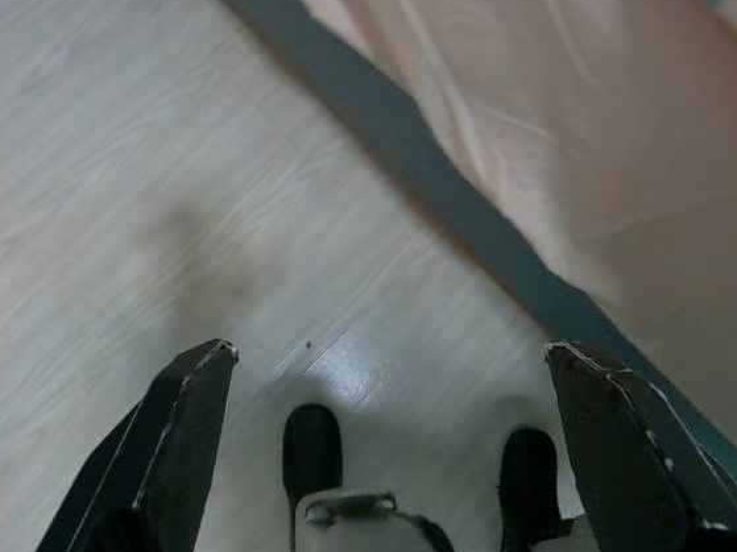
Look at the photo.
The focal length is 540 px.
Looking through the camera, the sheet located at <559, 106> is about 13.7 inches away.
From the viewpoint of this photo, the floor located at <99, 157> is 25.3 inches away.
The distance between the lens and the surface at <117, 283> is 24.8 inches.
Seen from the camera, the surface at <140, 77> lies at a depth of 26.0 inches.
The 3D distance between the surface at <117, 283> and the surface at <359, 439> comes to 13.5 inches.
